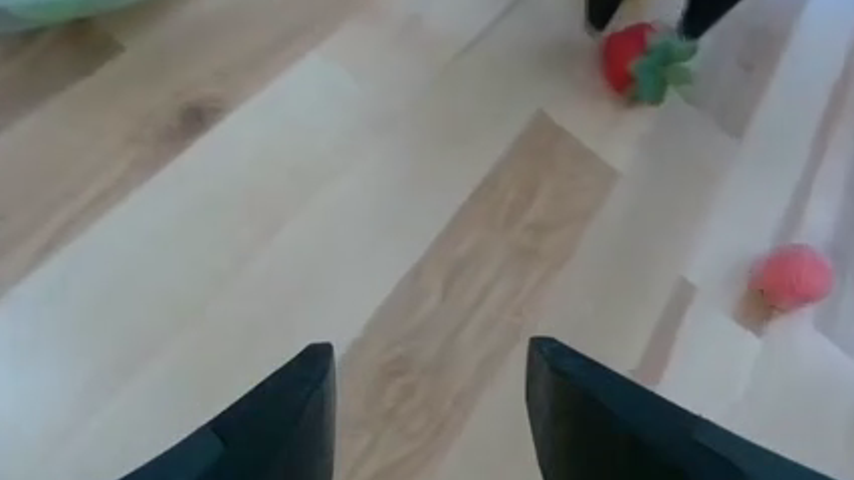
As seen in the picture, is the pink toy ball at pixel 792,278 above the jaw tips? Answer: yes
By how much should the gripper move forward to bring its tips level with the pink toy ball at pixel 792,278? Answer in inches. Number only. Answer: 6
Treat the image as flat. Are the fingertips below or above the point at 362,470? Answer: above
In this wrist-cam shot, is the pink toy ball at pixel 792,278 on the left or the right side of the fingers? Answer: right
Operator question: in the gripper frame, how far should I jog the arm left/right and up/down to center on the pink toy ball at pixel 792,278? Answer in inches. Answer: right 7, down 2
